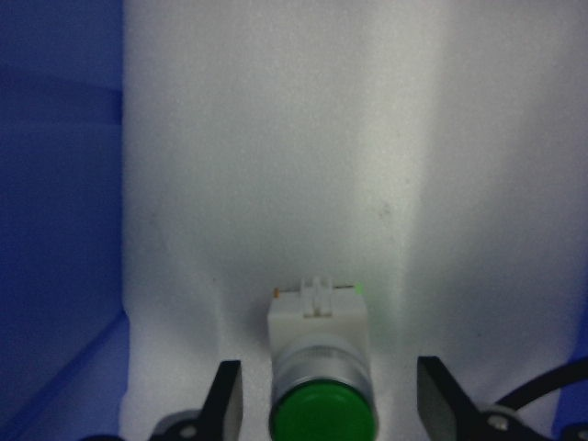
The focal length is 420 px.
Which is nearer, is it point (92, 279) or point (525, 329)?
point (92, 279)

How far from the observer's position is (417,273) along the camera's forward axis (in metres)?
0.18

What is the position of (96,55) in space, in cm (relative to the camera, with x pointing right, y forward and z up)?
(-7.0, 14.7, 5.7)

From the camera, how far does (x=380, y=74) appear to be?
168mm

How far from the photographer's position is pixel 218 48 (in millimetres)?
166

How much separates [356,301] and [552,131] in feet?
0.35

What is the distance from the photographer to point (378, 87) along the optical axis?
0.17 m

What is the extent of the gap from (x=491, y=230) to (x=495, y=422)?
90 millimetres

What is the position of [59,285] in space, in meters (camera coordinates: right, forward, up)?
(-0.077, 0.136, -0.021)

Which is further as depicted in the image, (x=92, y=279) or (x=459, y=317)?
(x=459, y=317)

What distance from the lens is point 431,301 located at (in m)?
0.19

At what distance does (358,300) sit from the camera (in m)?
0.17

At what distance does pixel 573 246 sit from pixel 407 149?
84 mm

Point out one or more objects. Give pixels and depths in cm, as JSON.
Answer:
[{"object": "button", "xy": [316, 323], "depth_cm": 15.3}]

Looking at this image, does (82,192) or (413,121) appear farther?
(413,121)

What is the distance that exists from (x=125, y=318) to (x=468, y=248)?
152 millimetres

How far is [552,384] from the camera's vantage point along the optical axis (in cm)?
18.7

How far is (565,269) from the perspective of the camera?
0.600 feet
